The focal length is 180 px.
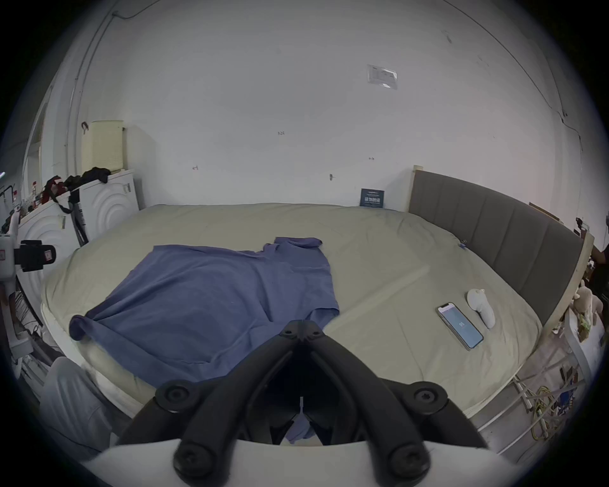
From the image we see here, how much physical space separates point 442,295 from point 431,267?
127 mm

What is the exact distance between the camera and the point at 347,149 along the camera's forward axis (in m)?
1.053

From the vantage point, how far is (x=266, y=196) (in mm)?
1184

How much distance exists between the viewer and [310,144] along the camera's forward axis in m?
1.041

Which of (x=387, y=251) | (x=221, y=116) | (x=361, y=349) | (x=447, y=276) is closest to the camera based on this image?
(x=361, y=349)

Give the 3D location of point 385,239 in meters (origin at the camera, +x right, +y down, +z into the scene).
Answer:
(0.316, -0.016, 0.661)

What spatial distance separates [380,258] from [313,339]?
1.692ft

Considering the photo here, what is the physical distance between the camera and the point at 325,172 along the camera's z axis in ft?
3.677

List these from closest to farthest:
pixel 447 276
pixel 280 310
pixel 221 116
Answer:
pixel 280 310, pixel 447 276, pixel 221 116

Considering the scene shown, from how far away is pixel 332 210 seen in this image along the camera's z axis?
101.2 centimetres

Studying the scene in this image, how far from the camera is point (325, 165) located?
110.0cm

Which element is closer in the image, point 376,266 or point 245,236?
point 376,266

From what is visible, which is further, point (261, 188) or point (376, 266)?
point (261, 188)

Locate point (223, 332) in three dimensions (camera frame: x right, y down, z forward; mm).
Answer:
(-149, 161, 283)

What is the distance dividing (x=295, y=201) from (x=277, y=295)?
91.8 cm

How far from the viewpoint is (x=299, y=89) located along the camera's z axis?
87.1 cm

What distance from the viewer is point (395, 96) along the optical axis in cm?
85.9

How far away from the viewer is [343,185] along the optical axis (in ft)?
3.801

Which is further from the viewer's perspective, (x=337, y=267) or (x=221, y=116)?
(x=221, y=116)

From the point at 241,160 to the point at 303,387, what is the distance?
1.250 m

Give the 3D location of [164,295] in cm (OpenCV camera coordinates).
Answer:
(-34.0, 12.4, 34.0)

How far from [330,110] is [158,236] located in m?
1.187

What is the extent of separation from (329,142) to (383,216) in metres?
0.579
